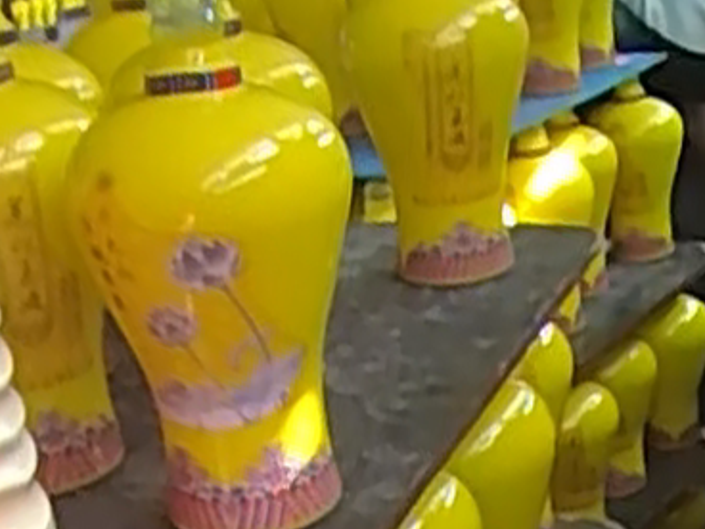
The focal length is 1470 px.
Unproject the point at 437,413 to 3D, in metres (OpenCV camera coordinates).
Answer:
(0.040, 0.070, 0.696)

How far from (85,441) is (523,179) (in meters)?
0.763

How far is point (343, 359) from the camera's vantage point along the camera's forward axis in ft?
2.536

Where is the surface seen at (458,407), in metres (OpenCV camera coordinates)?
(0.051, 0.068, 0.704)

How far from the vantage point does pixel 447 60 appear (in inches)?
31.45

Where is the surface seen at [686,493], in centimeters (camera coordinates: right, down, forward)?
(39.3, 26.9, 170.0)

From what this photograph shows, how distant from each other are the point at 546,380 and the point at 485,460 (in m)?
0.147

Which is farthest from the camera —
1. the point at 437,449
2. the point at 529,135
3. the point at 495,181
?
the point at 529,135

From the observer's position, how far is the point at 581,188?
136.1cm

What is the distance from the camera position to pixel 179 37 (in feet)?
1.753

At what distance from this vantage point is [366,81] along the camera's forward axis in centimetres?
84.2

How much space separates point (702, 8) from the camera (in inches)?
69.34

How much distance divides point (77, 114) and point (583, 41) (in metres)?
0.921

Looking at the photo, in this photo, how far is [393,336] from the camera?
2.627ft

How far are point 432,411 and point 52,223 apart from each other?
0.715 feet

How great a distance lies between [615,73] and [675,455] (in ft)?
1.648

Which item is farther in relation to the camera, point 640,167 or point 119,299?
point 640,167

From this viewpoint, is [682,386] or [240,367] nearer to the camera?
[240,367]

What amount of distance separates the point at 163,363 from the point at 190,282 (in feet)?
0.141

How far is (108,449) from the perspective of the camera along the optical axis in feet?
2.178

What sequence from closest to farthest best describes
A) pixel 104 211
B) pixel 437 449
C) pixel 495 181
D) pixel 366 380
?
1. pixel 104 211
2. pixel 437 449
3. pixel 366 380
4. pixel 495 181

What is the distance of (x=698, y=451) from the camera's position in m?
1.695

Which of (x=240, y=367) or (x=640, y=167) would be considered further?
(x=640, y=167)
